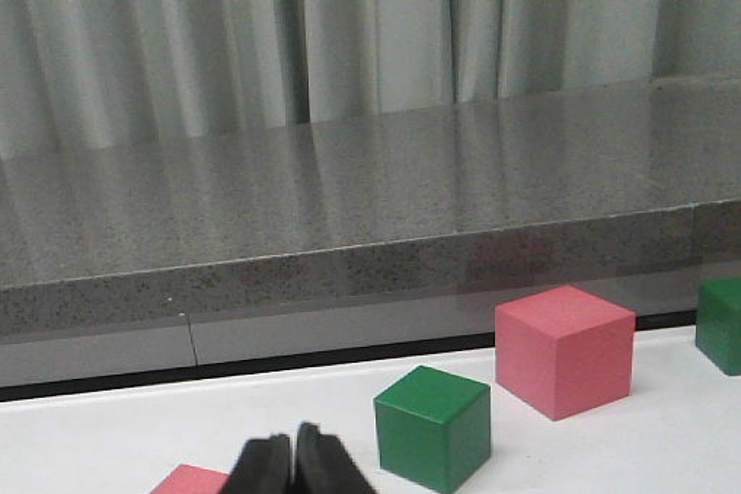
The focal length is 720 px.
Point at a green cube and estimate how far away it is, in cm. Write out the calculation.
Position in the image: (434, 426)
Endpoints: (430, 367), (434, 489)
Size in pixels = sqrt((434 - 430)**2 + (489 - 367)**2) = 122 px
True size ~ 7.2 cm
Depth = focal length * true size / size in pixels = 720 * 7.2 / 122 = 42.5 cm
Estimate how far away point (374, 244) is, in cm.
51.3
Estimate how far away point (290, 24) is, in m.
1.060
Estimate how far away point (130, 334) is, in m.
0.549
